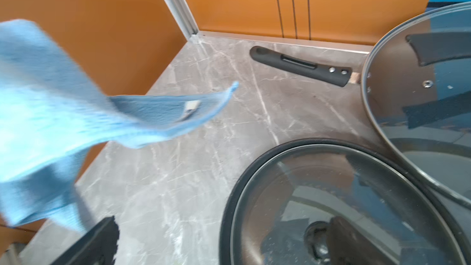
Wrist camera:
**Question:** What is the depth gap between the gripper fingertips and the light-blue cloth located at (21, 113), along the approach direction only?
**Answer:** I'd say 19mm.

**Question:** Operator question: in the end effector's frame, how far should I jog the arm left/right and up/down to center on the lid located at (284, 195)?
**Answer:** It's 98mm right and 183mm down in the gripper's frame.

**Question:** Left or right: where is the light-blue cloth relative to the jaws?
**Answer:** For the light-blue cloth, it's left.

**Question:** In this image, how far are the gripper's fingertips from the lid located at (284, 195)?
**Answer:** About 279mm.

